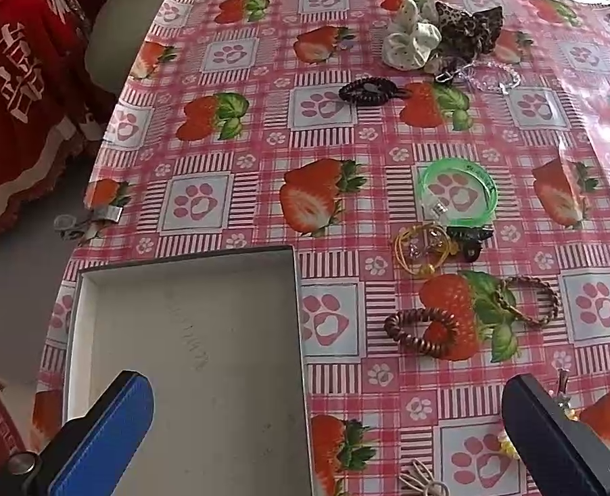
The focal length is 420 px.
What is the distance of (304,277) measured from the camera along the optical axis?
0.36m

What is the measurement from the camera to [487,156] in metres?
0.40

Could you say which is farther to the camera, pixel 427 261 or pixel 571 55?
pixel 571 55

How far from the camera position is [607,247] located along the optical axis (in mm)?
333

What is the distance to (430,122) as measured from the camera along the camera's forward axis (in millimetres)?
425

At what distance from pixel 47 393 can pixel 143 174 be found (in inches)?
10.22

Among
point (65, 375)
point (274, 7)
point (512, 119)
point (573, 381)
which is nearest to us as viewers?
point (573, 381)

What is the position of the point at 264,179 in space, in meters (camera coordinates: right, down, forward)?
(-0.041, -0.069, 0.416)

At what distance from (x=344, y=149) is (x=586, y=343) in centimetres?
30.0

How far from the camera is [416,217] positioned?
375 mm

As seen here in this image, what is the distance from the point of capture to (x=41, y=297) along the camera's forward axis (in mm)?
1002

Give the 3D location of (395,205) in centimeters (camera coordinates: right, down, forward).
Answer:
(8.4, -4.0, 38.3)

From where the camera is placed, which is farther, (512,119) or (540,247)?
(512,119)

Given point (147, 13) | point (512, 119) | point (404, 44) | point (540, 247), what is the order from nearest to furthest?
point (540, 247), point (512, 119), point (404, 44), point (147, 13)

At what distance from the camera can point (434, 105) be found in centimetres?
43.6

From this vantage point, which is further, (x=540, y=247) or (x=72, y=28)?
(x=72, y=28)

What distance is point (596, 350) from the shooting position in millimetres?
291

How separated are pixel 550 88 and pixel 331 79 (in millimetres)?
278

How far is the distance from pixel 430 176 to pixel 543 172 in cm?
12.7

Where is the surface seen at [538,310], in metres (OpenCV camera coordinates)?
(0.202, 0.054, 0.319)

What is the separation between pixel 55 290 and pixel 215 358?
2.995 feet

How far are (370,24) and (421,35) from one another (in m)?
0.11

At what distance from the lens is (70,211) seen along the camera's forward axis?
1105 mm
